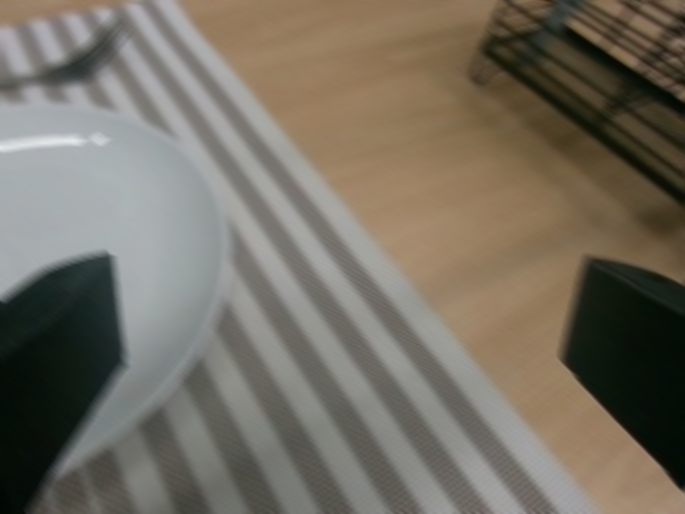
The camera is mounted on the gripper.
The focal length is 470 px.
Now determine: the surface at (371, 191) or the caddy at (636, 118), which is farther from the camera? the caddy at (636, 118)
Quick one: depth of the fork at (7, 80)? approx. 10.7 inches
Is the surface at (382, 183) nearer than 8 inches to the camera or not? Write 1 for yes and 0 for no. 0
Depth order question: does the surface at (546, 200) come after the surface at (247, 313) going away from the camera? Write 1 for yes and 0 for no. 1
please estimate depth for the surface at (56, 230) approx. 8.5 inches
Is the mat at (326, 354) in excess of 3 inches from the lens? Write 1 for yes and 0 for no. 1
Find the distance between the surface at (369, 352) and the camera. approx. 8.3 inches
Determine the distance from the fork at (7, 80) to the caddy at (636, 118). approx. 16.0 inches
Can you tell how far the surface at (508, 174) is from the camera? approx. 11.6 inches
